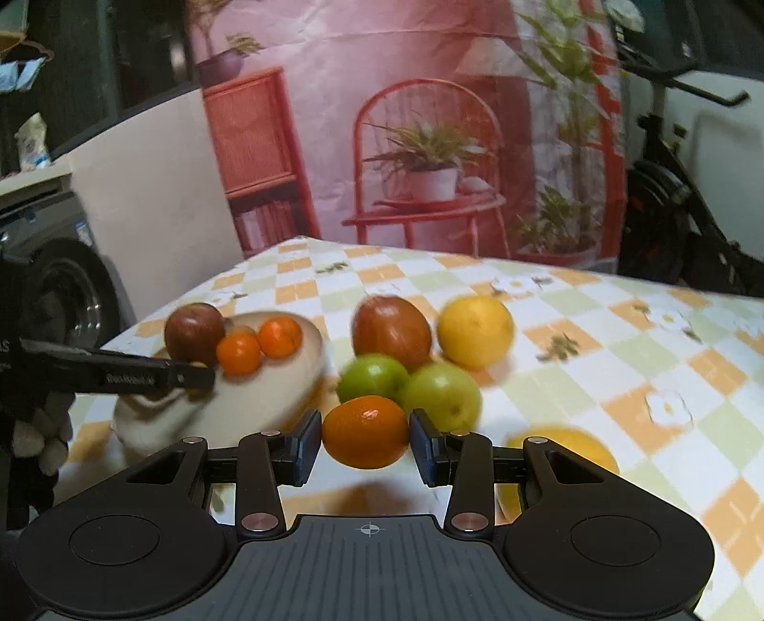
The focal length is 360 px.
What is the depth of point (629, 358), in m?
0.236
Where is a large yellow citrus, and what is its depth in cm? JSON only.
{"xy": [587, 445], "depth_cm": 12.8}
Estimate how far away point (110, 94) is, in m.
0.876
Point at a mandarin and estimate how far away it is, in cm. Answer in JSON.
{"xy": [366, 433], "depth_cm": 14.0}
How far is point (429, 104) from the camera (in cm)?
75.8
